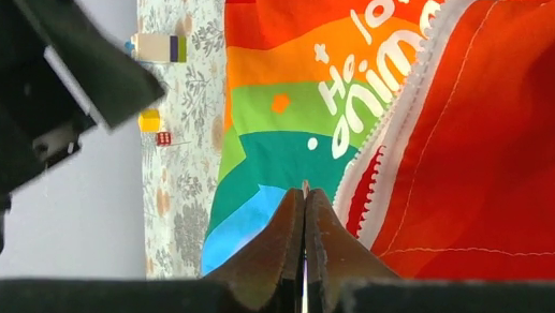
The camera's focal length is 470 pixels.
Input: More than 40 centimeters between the camera and point [125, 193]? Return JSON.
Output: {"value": true}
Input: please estimate depth for point [339, 249]
Use centimetres. Return JSON.
Output: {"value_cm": 9.1}
Input: Tell me the distance from the viewpoint to point [530, 145]. Use centimetres. Return JSON.
Output: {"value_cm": 18.1}
Input: Tell which is farther away: point [28, 248] or point [248, 104]. Return JSON.
Output: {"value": "point [28, 248]"}
Input: Is it more than 20 centimeters from the camera to point [237, 97]? Return JSON.
Output: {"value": true}
Input: Please report the distance between the lens and point [85, 153]. Use centimetres. Return JSON.
Output: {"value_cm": 87.6}
